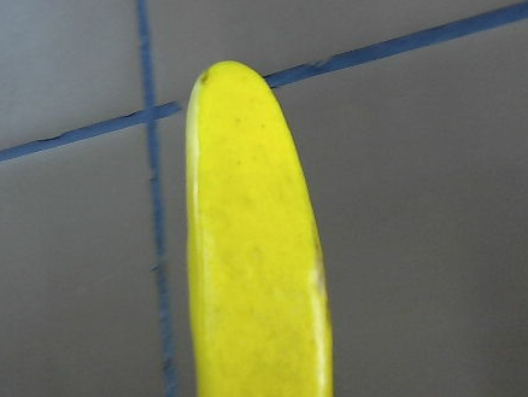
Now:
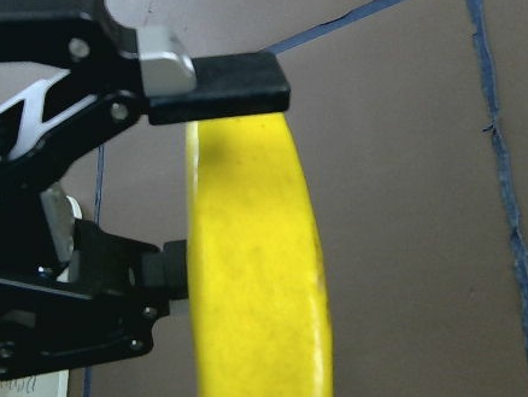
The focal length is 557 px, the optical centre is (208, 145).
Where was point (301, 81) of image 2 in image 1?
[17, 194]
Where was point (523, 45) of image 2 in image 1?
[183, 198]
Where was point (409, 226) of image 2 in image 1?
[94, 349]
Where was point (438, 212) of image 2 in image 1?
[115, 339]
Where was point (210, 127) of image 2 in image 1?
moved
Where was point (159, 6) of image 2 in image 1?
out of view
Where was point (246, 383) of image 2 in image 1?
moved
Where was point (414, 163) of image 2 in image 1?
[101, 291]
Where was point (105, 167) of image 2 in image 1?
out of view
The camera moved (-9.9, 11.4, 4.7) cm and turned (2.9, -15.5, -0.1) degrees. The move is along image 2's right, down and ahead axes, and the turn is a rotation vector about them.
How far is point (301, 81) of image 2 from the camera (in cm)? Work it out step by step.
Same point in image 1: (17, 194)
Lens distortion: small
Corrected for the turn = (17, 194) rotated by (-2.9, 15.5, 0.1) degrees = (174, 219)
Parallax in y = 219 - 81 = 138 px
Pixels from centre = 219 - 145 = 74 px
Depth = (focal length * move down - pixels from centre * move ahead) / parallax = (557 * 11.4 - 74 * 4.7) / 138 = (6349.8 - 347.8) / 138 = 6002 / 138 = 43.5 cm
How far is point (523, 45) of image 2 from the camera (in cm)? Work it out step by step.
Same point in image 1: (183, 198)
Lens distortion: small
Corrected for the turn = (183, 198) rotated by (-2.9, 15.5, 0.1) degrees = (336, 229)
Parallax in x = 336 - 523 = -187 px
Pixels from centre = 336 - 208 = 128 px
Depth = (focal length * move right - pixels from centre * move ahead) / parallax = (557 * (-9.9) - 128 * 4.7) / (-187) = (-5514.3 - 601.6) / (-187) = -6115.9 / (-187) = 32.7 cm
